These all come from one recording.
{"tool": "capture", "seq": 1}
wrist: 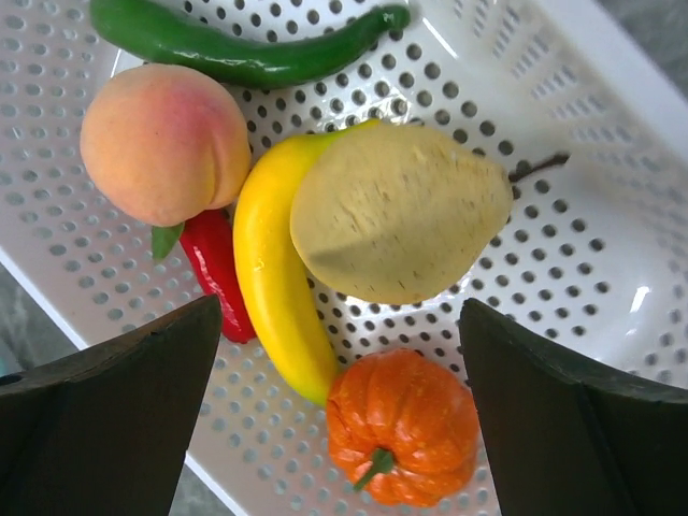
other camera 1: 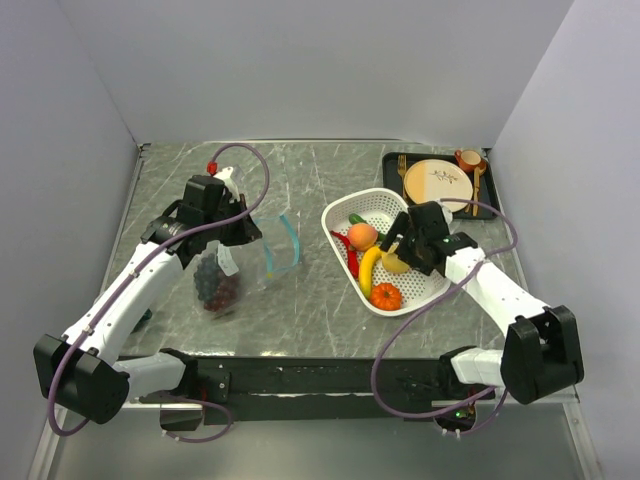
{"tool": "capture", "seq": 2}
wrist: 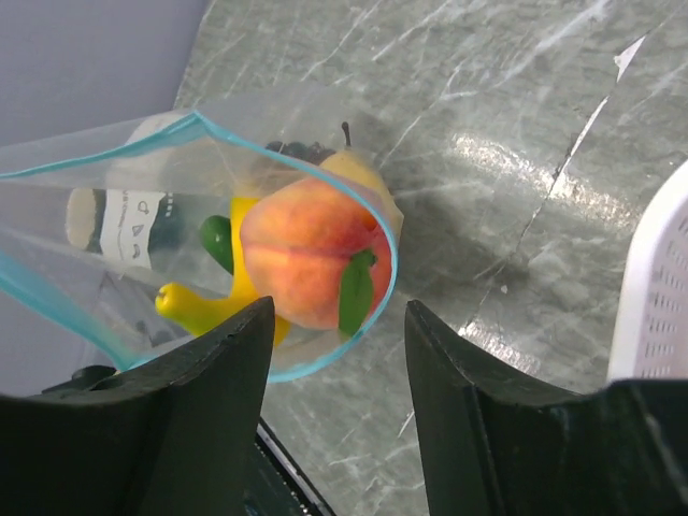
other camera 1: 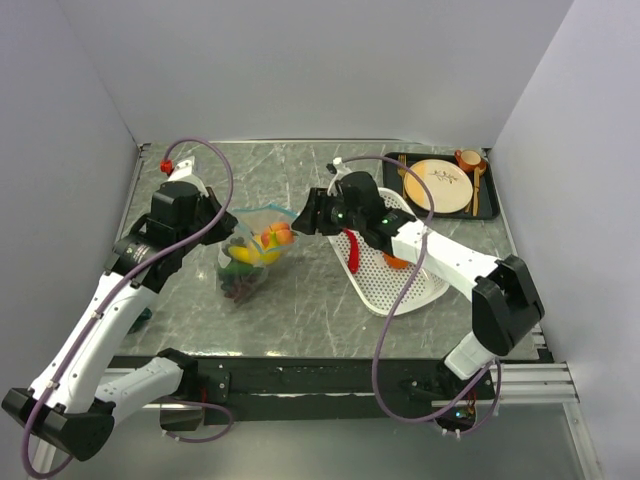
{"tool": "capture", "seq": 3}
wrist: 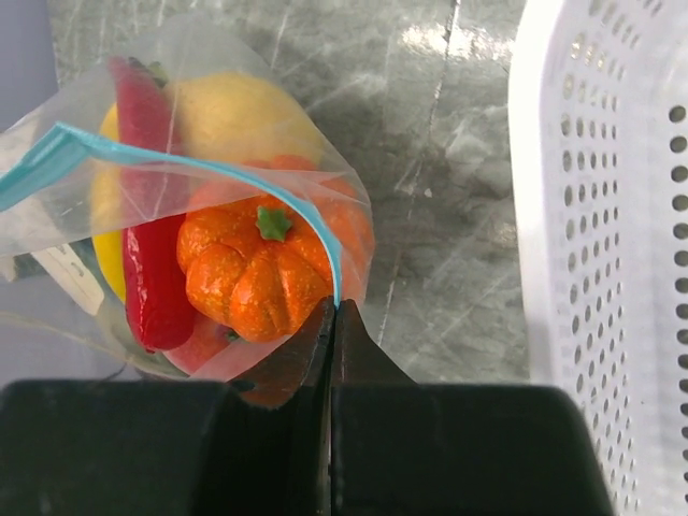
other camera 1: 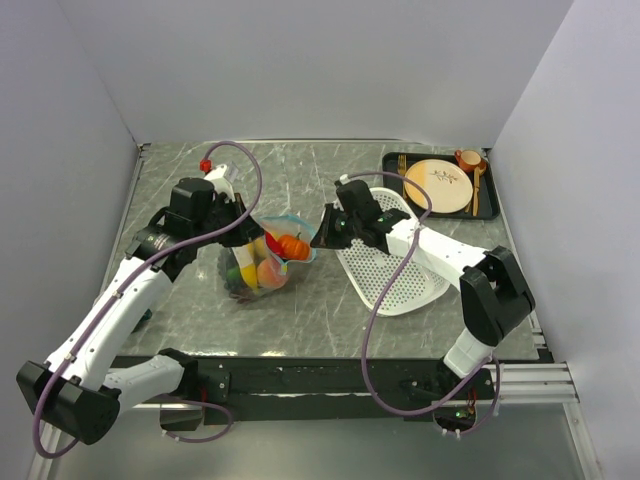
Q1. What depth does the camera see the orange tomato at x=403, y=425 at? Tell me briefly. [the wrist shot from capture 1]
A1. Approximately 0.195 m.

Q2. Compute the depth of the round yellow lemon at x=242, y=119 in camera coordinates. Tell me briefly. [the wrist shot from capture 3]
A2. Somewhere near 0.208 m.

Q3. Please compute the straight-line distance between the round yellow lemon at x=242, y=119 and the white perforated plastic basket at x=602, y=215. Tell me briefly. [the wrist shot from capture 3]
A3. Roughly 0.167 m.

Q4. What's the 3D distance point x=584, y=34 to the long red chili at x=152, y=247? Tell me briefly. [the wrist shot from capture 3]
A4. I'd say 0.183 m.

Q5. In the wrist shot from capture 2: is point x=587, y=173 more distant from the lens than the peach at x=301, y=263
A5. Yes.

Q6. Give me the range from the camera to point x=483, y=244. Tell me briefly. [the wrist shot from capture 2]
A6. Somewhere near 0.304 m.

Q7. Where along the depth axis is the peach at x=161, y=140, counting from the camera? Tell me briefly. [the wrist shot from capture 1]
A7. 0.172 m or so.

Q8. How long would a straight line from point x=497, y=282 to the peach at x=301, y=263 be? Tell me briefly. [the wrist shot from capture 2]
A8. Roughly 0.167 m.

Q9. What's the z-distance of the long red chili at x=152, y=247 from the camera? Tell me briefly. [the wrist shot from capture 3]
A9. Somewhere near 0.188 m.

